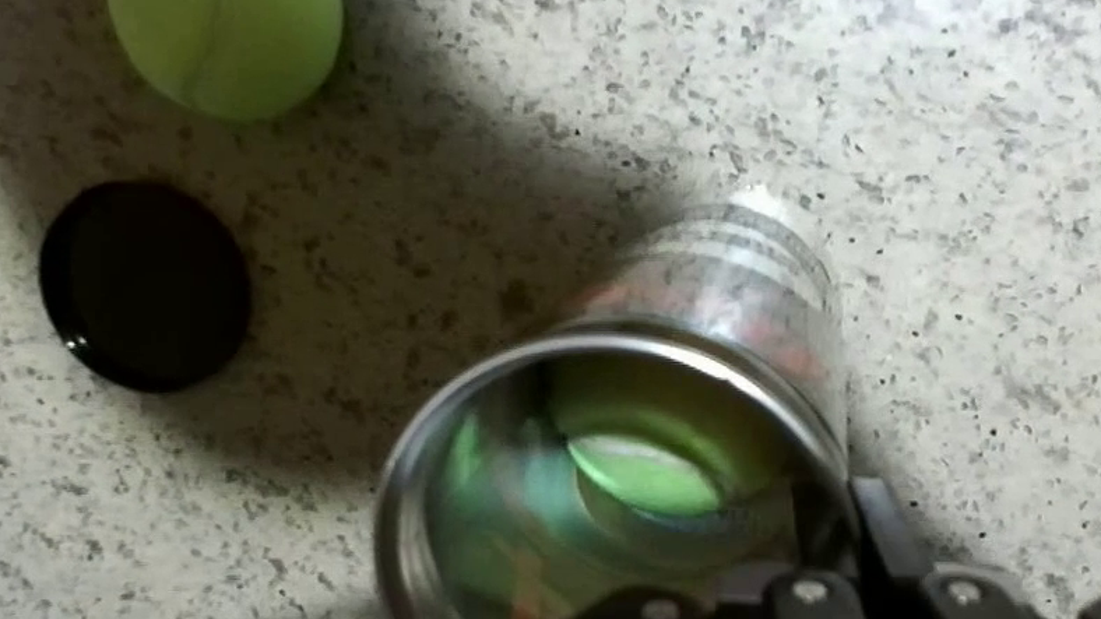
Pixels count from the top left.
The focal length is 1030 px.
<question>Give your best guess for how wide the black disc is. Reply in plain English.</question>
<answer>My estimate is 0.078m.</answer>
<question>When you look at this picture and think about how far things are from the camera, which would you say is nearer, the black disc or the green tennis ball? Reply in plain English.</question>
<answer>The green tennis ball, by the look of it.</answer>
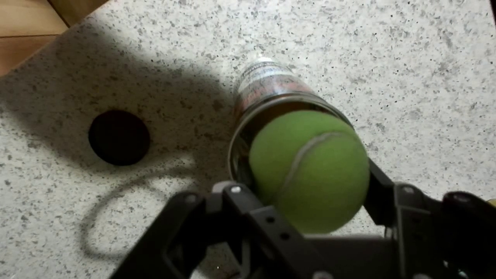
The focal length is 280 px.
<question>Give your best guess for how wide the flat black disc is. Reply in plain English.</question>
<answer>My estimate is 0.079m.</answer>
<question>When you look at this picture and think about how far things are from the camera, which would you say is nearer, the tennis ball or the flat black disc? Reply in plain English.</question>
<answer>The tennis ball, by the look of it.</answer>
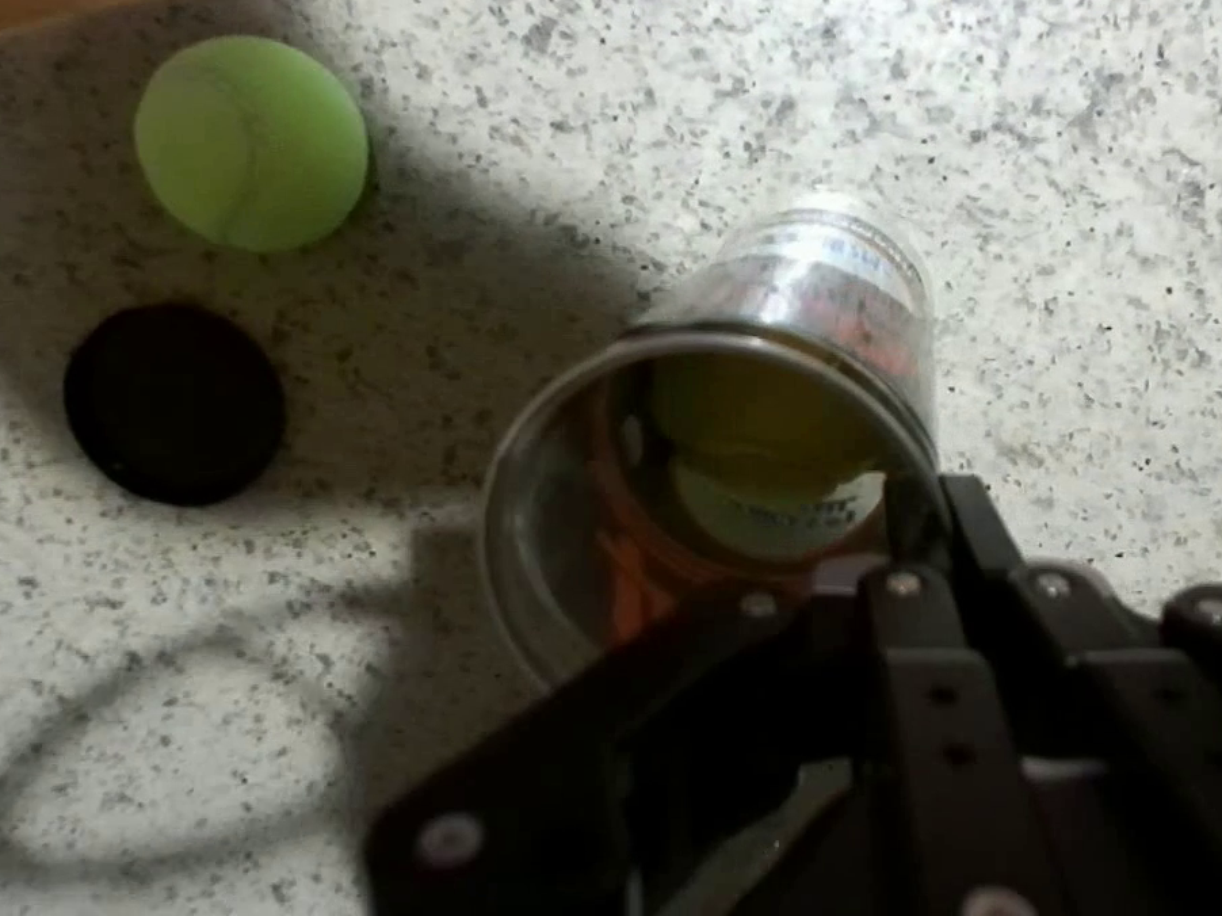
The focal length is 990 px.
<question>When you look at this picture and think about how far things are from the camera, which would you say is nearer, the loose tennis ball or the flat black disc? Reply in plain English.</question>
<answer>The loose tennis ball, by the look of it.</answer>
